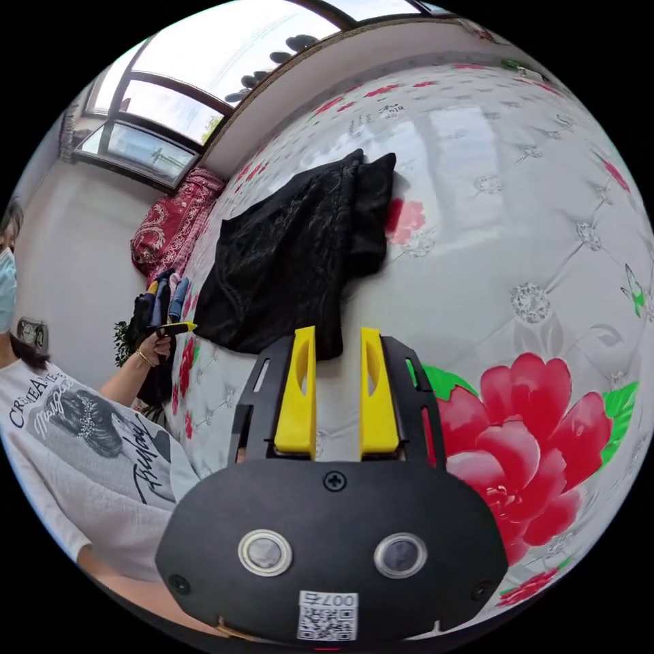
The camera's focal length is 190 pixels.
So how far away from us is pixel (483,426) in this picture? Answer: 9.0 cm
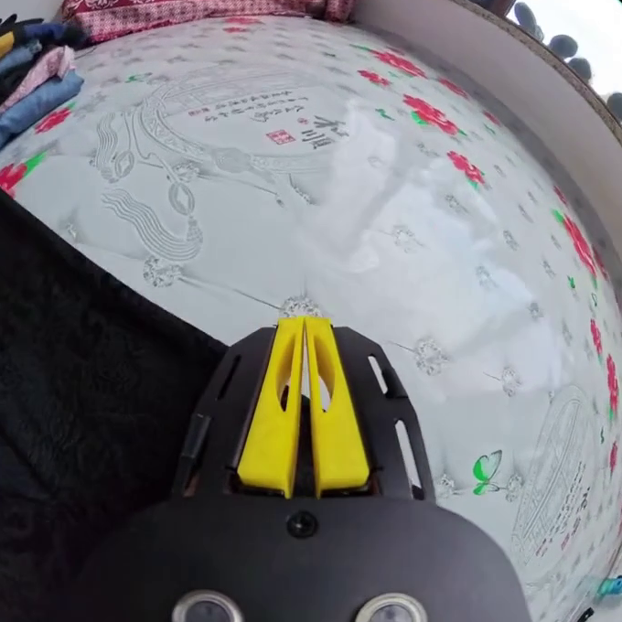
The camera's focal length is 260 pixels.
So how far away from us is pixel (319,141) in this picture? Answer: 25.6 cm
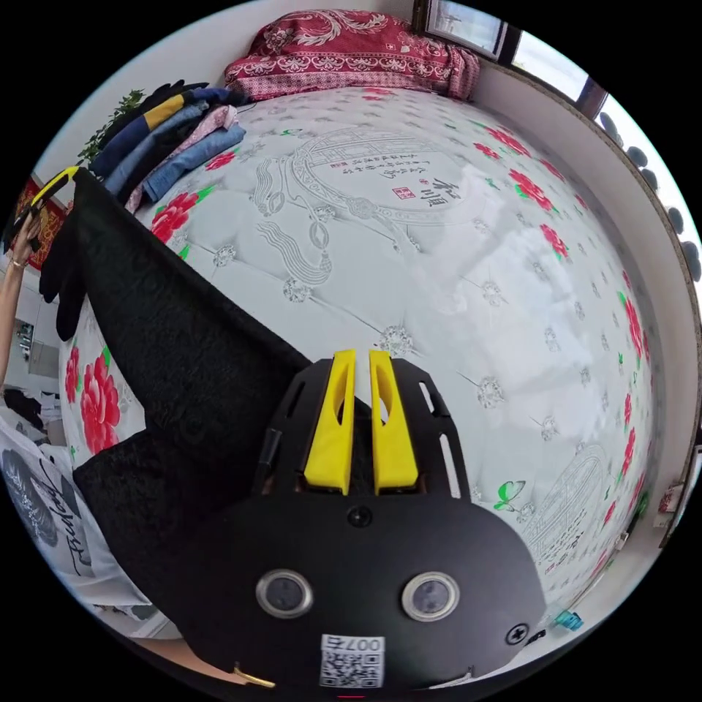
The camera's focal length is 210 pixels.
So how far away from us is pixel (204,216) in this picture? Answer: 20.2 cm
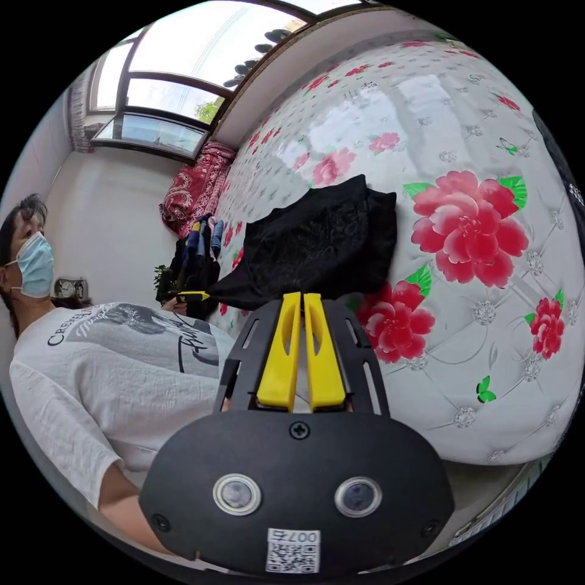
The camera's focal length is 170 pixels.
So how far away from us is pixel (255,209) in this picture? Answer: 63.1 cm
